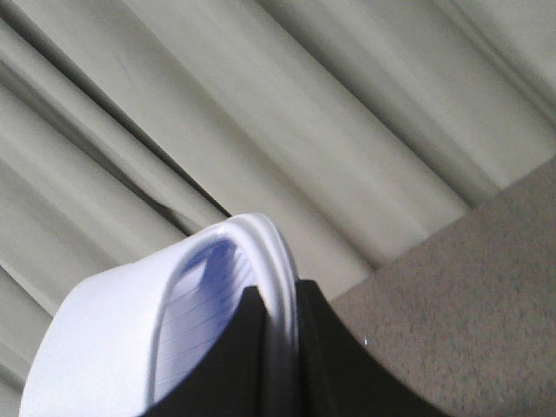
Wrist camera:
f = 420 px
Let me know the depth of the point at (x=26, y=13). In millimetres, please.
596 millimetres.
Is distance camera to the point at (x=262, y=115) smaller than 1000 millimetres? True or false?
True.
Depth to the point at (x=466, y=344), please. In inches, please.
15.9 inches.
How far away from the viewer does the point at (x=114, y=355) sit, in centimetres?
14.1 centimetres.
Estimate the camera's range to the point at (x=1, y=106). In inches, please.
26.0 inches.
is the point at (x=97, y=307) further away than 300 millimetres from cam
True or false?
False.
